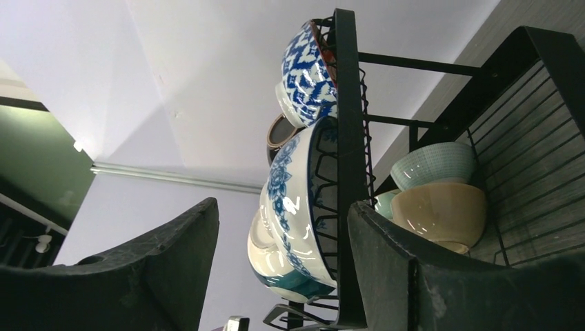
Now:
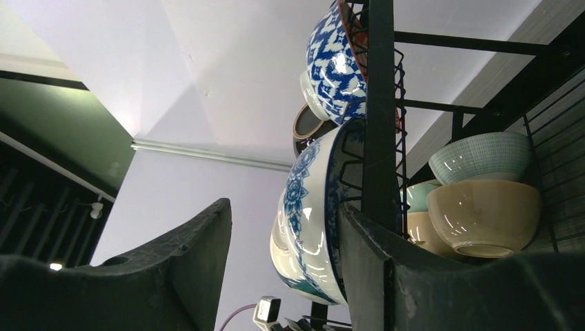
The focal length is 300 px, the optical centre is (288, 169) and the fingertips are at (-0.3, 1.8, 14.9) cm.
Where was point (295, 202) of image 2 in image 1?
[279, 186]
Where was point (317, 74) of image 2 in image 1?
[292, 83]
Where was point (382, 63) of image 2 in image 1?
[349, 73]
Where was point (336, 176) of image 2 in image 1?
[313, 170]
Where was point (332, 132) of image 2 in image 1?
[308, 128]
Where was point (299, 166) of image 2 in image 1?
[281, 156]
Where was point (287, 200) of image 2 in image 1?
[272, 186]
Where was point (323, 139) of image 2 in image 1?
[301, 133]
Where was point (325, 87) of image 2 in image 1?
[300, 93]
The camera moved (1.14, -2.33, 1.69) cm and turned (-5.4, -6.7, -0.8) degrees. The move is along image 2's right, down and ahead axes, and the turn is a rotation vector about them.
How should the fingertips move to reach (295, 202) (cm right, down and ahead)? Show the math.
Same point in image 1: (279, 186)
Lens distortion: small
Without the rotation = (279, 186) rotated by (5.4, 6.7, 0.8) degrees = (314, 158)
Parallax in y = 158 - 202 = -44 px
Pixels from centre = 158 - 169 = -11 px
Depth = (focal length * move down - pixels from centre * move ahead) / parallax = (300 * (-2.33) - (-11) * 1.69) / (-44) = (-699 - (-18.59)) / (-44) = -680.41 / (-44) = 15.5 cm
Right of the camera = (x - centre x) * depth / focal length = (295 - 288) * 15.5 / 300 = 0.4 cm
Down from the camera = (y - centre y) * depth / focal length = (202 - 169) * 15.5 / 300 = 1.7 cm
Offset = (right, down, depth) - fingertips = (0.4, 1.7, 15.5) - (-0.3, 1.8, 14.9) = (0.7, -0.1, 0.6) cm
Between the fingers? yes
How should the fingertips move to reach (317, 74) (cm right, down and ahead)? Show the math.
Same point in image 1: (292, 83)
Lens distortion: small
Without the rotation = (292, 83) rotated by (5.4, 6.7, 0.8) degrees = (329, 51)
Parallax in y = 51 - 74 = -23 px
Pixels from centre = 51 - 169 = -118 px
Depth = (focal length * move down - pixels from centre * move ahead) / parallax = (300 * (-2.33) - (-118) * 1.69) / (-23) = (-699 - (-199.42)) / (-23) = -499.58 / (-23) = 21.7 cm
Right of the camera = (x - centre x) * depth / focal length = (317 - 288) * 21.7 / 300 = 2.1 cm
Down from the camera = (y - centre y) * depth / focal length = (74 - 169) * 21.7 / 300 = -6.9 cm
Offset = (right, down, depth) - fingertips = (2.1, -6.9, 21.7) - (-0.3, 1.8, 14.9) = (2.4, -8.7, 6.8) cm
Between the fingers? no
